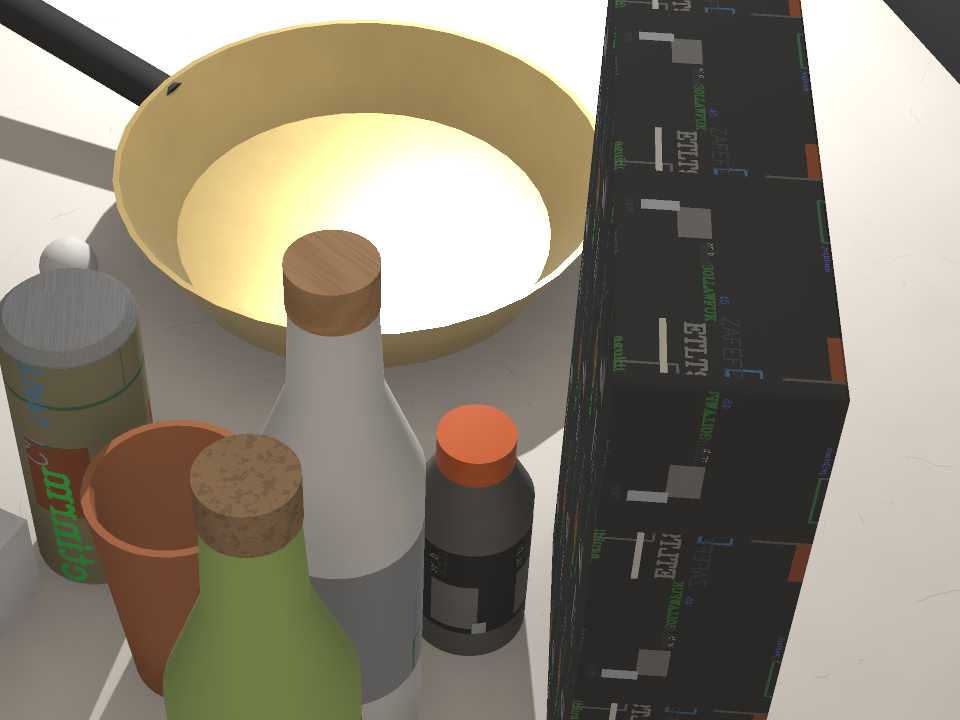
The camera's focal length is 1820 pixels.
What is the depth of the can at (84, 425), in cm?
67.8
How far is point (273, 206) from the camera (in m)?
0.917
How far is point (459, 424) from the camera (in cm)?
67.5
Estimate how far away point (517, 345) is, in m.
0.858
